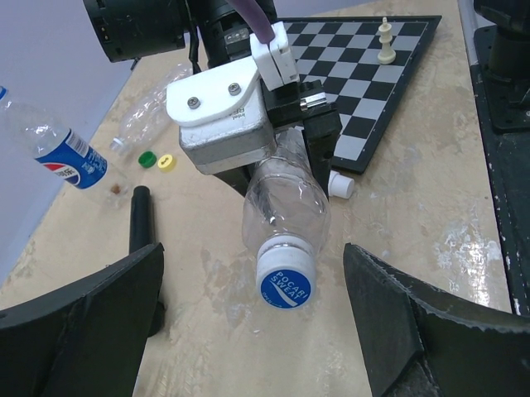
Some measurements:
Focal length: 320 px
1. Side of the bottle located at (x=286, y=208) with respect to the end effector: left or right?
right
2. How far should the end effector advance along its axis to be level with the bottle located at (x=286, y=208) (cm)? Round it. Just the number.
4
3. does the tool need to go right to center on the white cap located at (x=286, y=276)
yes
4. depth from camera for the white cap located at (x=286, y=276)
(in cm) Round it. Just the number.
15
